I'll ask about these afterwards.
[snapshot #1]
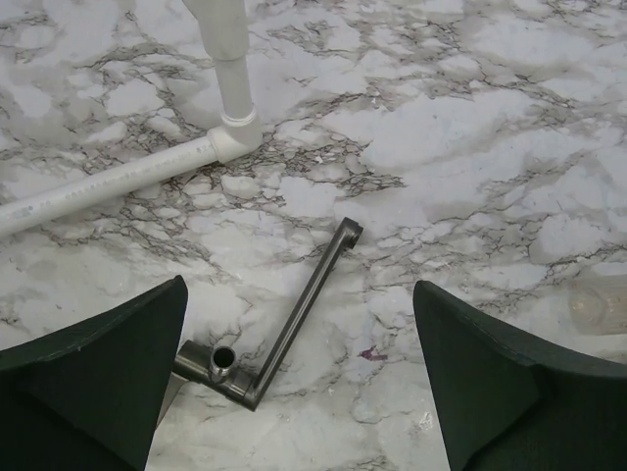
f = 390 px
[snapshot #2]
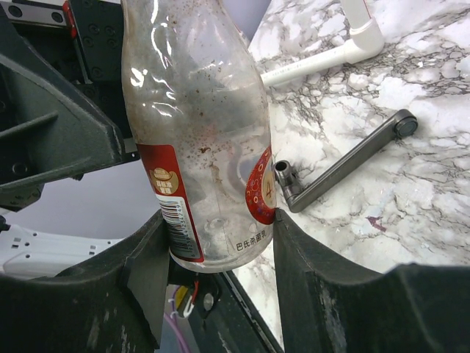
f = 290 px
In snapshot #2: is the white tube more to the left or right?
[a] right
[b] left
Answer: a
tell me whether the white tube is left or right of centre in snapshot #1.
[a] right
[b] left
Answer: b
